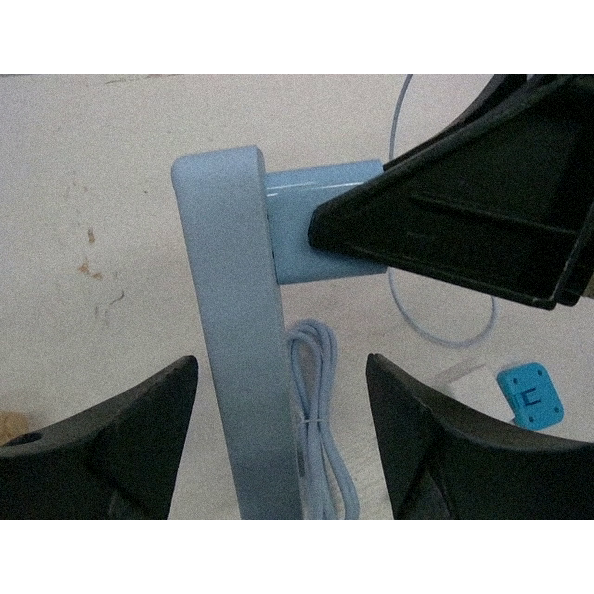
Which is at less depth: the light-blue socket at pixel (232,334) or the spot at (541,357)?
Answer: Going with the light-blue socket at pixel (232,334).
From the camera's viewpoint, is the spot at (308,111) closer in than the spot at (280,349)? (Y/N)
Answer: N
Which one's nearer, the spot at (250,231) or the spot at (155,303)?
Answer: The spot at (250,231).
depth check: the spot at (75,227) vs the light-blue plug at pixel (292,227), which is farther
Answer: The spot at (75,227), it's more distant.
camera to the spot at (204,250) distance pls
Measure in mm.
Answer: Somewhere near 120 mm.
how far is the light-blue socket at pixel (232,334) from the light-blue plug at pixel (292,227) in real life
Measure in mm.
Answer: It's about 43 mm.
